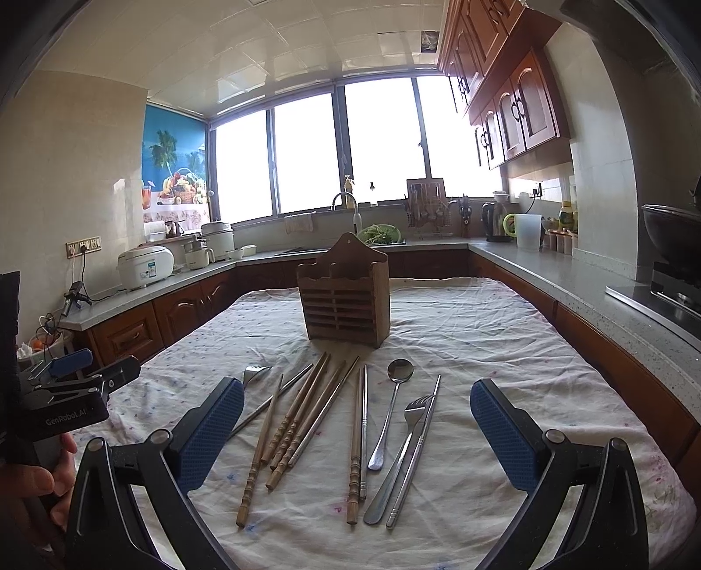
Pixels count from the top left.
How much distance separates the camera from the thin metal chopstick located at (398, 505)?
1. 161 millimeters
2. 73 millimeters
1. 161 millimeters
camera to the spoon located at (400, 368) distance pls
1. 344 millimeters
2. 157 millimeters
1. 344 millimeters
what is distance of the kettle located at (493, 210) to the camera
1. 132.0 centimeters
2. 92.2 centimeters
1. 132.0 centimeters
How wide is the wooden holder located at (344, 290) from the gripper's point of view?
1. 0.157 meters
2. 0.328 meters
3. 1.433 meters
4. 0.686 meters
1. 0.157 meters
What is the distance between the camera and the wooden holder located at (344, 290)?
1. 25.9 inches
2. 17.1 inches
2. 17.1 inches
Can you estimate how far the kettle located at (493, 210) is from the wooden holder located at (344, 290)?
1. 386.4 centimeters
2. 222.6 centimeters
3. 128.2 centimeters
3. 128.2 centimeters
